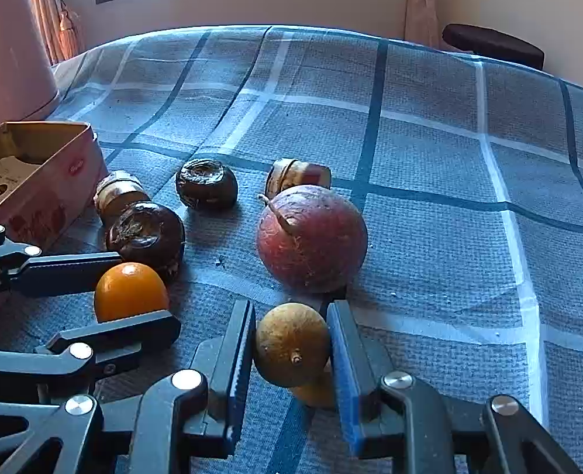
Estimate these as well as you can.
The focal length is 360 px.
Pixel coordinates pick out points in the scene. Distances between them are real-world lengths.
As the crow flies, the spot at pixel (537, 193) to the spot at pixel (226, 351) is 25.9 cm.
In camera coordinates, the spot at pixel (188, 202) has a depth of 21.1 cm.
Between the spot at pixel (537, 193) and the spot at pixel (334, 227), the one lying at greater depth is the spot at pixel (537, 193).
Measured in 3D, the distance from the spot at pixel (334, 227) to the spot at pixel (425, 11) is 230.8 cm.
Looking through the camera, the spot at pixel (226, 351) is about 9.2 cm away.
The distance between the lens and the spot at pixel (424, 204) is 22.3 cm.
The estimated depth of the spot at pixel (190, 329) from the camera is 15.9 cm.
